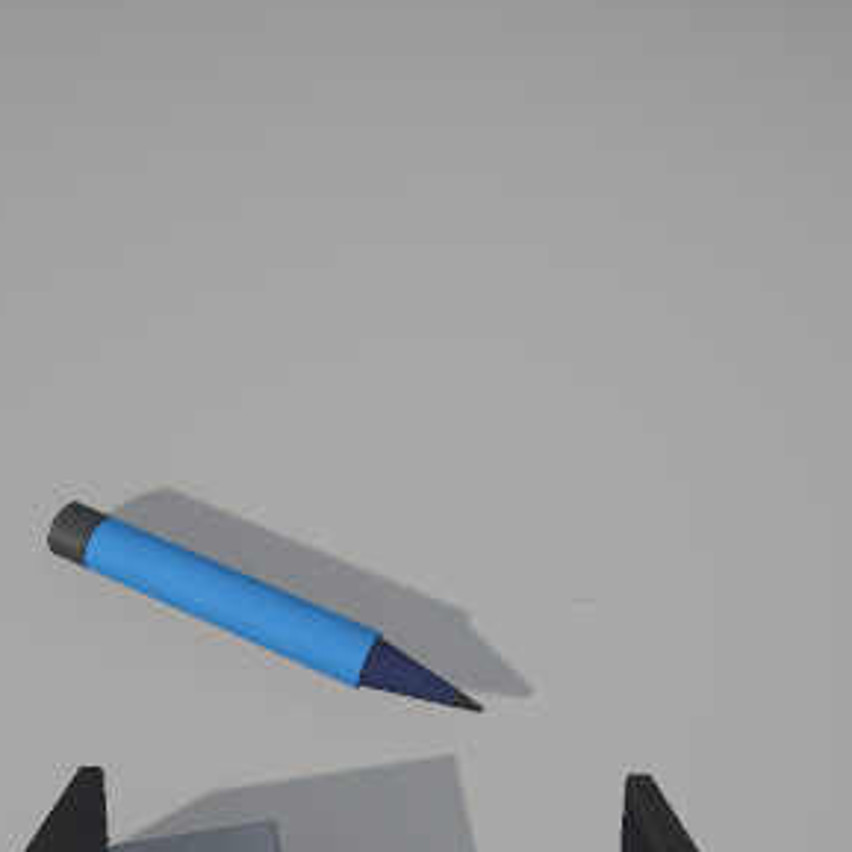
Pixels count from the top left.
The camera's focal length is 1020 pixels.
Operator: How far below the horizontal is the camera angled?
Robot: 52 degrees
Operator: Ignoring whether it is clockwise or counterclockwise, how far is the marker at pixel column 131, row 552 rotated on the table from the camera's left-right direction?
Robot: 23 degrees
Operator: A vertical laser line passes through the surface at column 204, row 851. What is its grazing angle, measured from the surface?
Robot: 90 degrees
